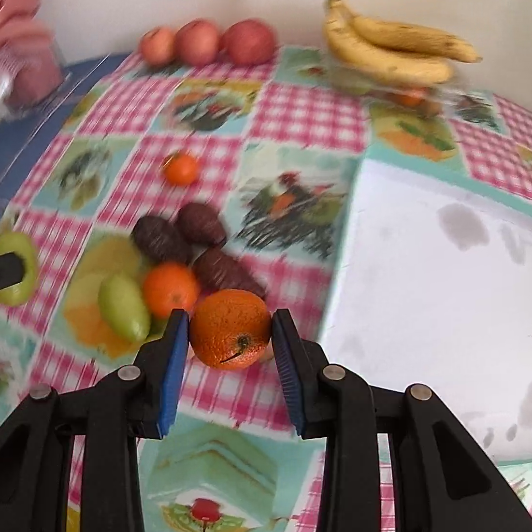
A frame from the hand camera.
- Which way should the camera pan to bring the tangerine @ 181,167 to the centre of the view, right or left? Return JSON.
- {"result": "left"}
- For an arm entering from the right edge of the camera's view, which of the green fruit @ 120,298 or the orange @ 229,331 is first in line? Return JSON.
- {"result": "the orange"}
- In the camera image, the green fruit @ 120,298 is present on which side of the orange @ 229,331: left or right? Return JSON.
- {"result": "left"}
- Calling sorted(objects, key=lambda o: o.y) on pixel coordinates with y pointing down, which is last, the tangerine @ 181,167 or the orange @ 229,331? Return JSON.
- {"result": "the orange"}
